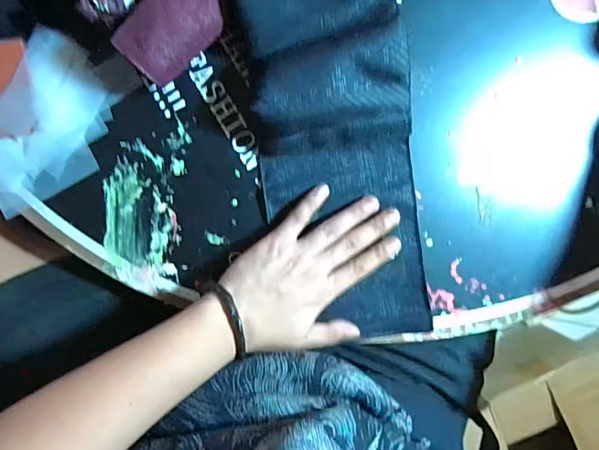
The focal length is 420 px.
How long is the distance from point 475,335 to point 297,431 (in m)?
0.23

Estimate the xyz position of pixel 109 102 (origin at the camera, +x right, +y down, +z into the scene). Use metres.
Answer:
(-0.182, -0.117, 0.383)

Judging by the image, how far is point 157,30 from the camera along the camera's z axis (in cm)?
32.7

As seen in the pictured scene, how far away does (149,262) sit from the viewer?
400 mm

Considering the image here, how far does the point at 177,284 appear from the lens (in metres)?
0.41

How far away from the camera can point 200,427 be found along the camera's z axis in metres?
0.33

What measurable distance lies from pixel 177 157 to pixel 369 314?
0.782 ft

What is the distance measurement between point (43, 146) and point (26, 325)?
0.18 meters

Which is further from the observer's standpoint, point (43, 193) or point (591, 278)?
point (591, 278)

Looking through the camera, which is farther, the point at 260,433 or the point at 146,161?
the point at 146,161

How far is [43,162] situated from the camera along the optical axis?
14.88 inches

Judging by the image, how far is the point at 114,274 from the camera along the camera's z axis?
0.40 metres

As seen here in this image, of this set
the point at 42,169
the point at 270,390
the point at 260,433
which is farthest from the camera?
the point at 42,169

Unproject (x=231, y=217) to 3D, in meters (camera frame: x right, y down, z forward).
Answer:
(-0.067, -0.008, 0.403)

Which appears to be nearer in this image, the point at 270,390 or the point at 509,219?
the point at 270,390

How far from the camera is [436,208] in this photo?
0.42 meters

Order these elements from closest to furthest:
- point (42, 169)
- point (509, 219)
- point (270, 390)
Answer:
point (270, 390) → point (42, 169) → point (509, 219)

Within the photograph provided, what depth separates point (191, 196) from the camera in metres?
0.40

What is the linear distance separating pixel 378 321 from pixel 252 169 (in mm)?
189

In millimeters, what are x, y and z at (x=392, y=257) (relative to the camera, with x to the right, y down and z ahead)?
(83, 29, 401)

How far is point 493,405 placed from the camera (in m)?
0.82

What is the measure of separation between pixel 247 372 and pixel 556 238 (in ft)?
1.02

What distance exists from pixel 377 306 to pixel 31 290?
0.35m
